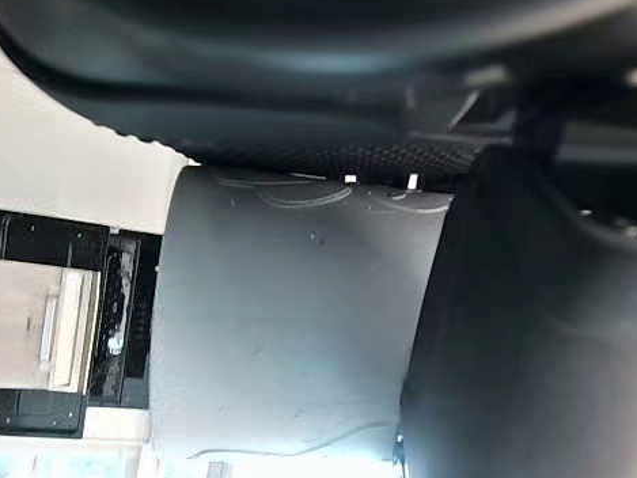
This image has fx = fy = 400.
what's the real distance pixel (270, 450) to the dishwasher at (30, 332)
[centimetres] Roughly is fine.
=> 110
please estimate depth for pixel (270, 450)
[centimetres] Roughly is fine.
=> 8
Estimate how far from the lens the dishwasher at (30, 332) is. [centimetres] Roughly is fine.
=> 94
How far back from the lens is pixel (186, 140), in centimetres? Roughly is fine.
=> 7
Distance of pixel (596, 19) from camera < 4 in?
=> yes
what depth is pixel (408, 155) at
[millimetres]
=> 66
